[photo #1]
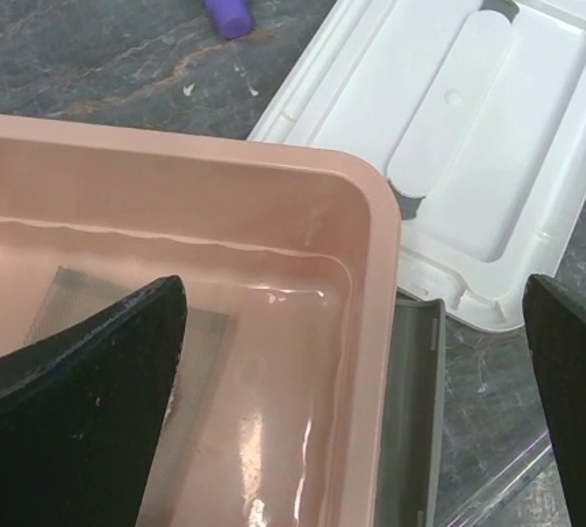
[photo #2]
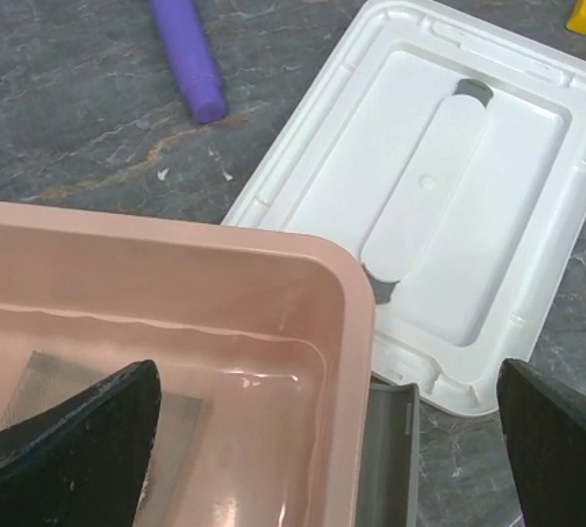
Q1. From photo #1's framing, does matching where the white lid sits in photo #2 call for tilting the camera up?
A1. Yes.

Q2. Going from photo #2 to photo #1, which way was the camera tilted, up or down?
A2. Down.

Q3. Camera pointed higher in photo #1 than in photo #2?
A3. No.

